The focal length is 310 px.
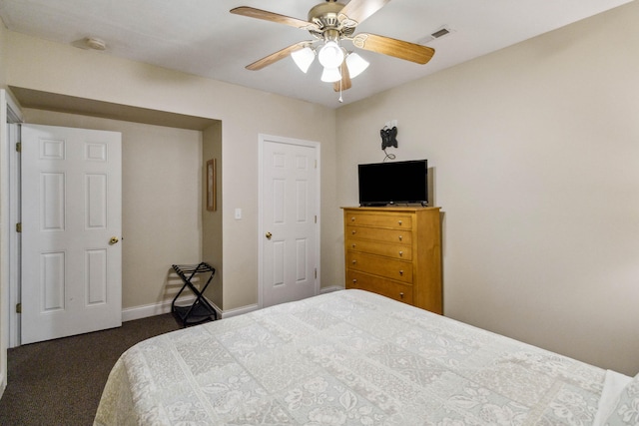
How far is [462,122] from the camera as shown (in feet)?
9.39

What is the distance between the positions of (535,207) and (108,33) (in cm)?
358

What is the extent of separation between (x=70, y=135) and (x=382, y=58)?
303cm

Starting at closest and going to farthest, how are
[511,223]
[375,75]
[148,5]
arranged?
[148,5] → [511,223] → [375,75]

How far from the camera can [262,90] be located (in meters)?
3.55

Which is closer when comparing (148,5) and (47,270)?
(148,5)

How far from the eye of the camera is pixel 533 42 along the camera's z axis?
2.38 m

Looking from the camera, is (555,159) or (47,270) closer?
(555,159)

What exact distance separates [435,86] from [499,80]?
0.60m

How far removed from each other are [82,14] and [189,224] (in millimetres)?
2263

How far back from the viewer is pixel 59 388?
2.14 meters

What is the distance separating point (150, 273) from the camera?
11.6 ft

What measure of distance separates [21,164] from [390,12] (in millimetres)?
3365

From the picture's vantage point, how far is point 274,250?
3.74 m

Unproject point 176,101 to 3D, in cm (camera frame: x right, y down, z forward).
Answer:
(-143, -111, 304)

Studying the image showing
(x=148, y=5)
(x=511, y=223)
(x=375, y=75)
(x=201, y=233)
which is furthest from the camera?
(x=201, y=233)

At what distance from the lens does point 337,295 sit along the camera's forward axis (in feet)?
6.81

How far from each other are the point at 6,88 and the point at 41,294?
1805 millimetres

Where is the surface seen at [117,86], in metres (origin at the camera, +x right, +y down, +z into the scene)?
(-1.81, -1.14, 2.74)

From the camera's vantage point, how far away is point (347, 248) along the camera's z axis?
3.39 metres

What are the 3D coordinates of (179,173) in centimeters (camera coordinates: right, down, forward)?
(-170, -48, 371)

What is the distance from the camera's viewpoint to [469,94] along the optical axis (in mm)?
2799

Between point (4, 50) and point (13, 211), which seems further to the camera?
point (13, 211)
